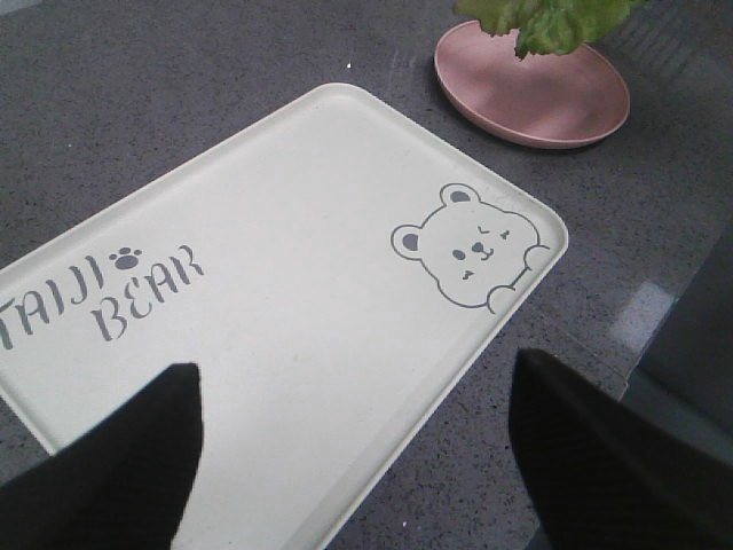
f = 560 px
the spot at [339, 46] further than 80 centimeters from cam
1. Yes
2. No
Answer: 2.
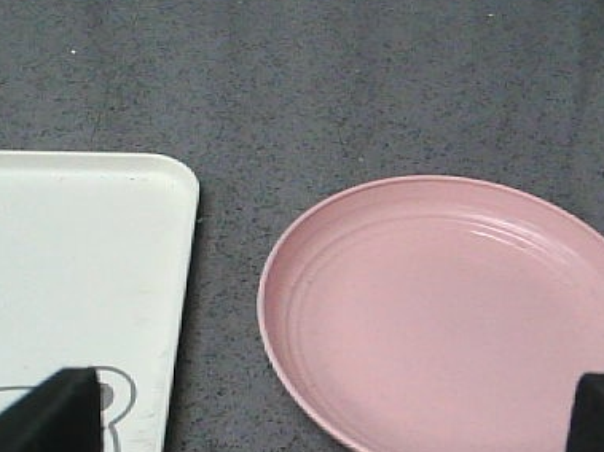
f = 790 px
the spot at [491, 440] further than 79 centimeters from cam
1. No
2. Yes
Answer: 1.
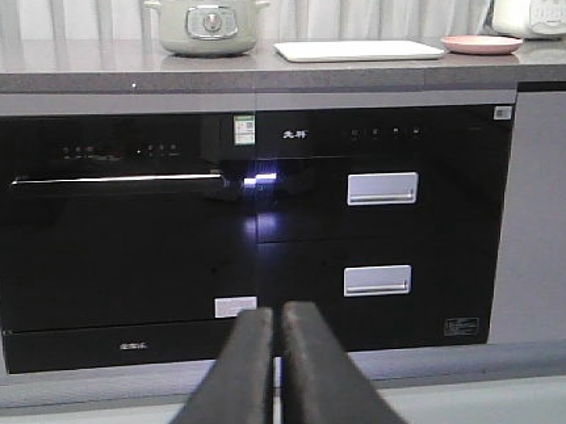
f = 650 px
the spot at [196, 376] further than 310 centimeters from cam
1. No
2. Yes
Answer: 1.
